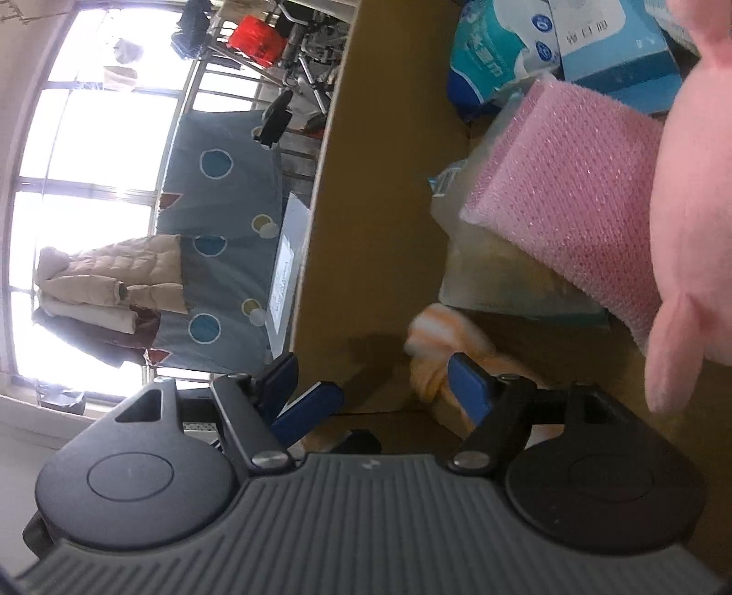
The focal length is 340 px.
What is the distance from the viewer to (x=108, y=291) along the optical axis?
1305 millimetres

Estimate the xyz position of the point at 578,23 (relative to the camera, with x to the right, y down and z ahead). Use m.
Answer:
(0.127, -0.155, 0.135)

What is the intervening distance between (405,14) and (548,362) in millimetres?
281

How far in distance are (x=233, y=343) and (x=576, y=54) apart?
2293mm

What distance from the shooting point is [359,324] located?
240 millimetres

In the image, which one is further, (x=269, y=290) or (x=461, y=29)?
(x=269, y=290)

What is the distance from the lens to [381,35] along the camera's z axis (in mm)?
218

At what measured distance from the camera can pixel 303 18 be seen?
3.911ft

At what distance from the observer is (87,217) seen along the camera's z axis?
5.675 feet

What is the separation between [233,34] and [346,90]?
5.766 ft

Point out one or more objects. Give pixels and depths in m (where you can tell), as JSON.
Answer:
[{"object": "pink plush", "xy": [691, 238]}, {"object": "orange-and-white plush", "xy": [439, 339], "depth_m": 0.199}]

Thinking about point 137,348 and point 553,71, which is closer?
point 553,71

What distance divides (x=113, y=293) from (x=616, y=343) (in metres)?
1.81

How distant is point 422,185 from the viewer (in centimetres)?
24.4

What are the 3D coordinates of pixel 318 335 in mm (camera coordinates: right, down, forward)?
(-35, 39, 231)

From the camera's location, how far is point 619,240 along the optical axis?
10.6 cm

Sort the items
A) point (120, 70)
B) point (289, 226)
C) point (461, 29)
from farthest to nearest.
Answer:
point (120, 70) > point (289, 226) > point (461, 29)

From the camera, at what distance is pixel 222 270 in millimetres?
2007
